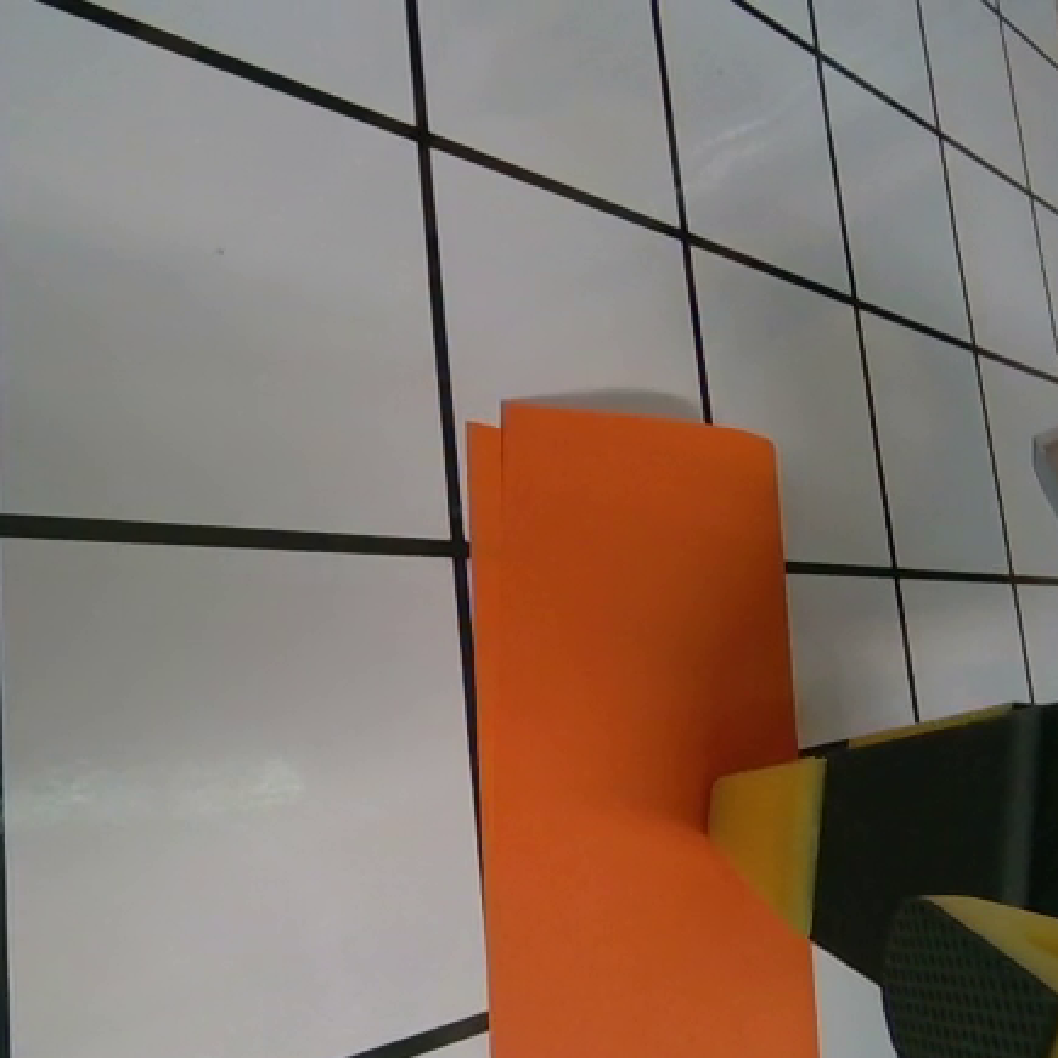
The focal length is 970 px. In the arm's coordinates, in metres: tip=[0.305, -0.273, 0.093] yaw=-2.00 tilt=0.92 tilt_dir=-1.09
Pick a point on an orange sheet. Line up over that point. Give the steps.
Orange sheet: at (653, 1027)
Spot straight below the gripper: (106, 885)
Error right in the picture ≈ 0.134 m
Error up in the picture ≈ -0.039 m
Picture right, in the arm's axes = (cos(yaw), sin(yaw)) = (cos(-2.00), sin(-2.00)) = (-0.416, -0.909)
Picture up, in the arm's axes = (-sin(yaw), cos(yaw)) = (0.909, -0.416)
Move = error right · picture right + error up · picture up = 0.134 · (-0.416, -0.909) + (-0.039) · (0.909, -0.416) = (-0.091, -0.106) m
Target = tip + move = (0.305, -0.273) + (-0.091, -0.106) = (0.214, -0.379) m
Length of the move = √((-0.091)² + (-0.106)²) = 0.140 m
Lined up already (within 0.02 m)? 0.140 ≥ 0.02, so no
